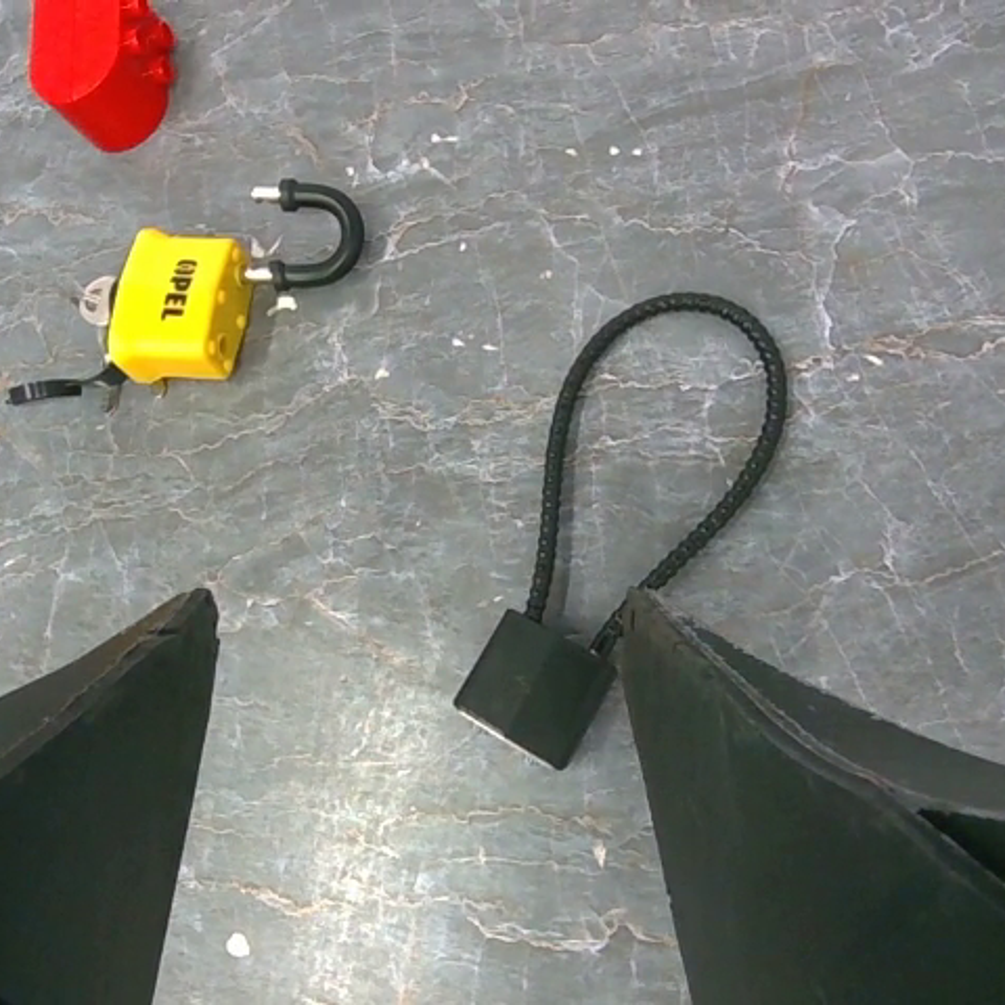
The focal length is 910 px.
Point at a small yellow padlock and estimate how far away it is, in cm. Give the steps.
Position in the image: (185, 287)
Edge pixels: (132, 246), (235, 362)
Span in pixels = sqrt((235 - 132)^2 + (362 - 246)^2) = 155 px
Actual span: about 5.0 cm
Distance from the camera = focal length * actual span / span in pixels = 910 * 5.0 / 155 = 29.4 cm
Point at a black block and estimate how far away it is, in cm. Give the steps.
Position in the image: (530, 696)
Edge pixels: (479, 656), (592, 720)
Span in pixels = sqrt((592 - 479)^2 + (720 - 656)^2) = 130 px
Actual span: about 3.3 cm
Distance from the camera = focal length * actual span / span in pixels = 910 * 3.3 / 130 = 23.1 cm
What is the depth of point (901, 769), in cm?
7.6
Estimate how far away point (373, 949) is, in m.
0.253
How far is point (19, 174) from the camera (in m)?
0.360
